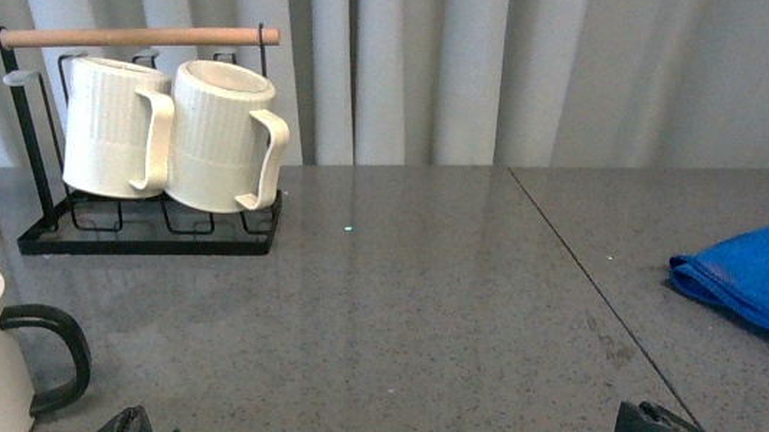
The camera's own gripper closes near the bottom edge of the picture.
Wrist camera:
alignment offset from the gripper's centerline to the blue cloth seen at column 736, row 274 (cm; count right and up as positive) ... [30.0, -13.1]
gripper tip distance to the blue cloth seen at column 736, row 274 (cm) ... 44.1
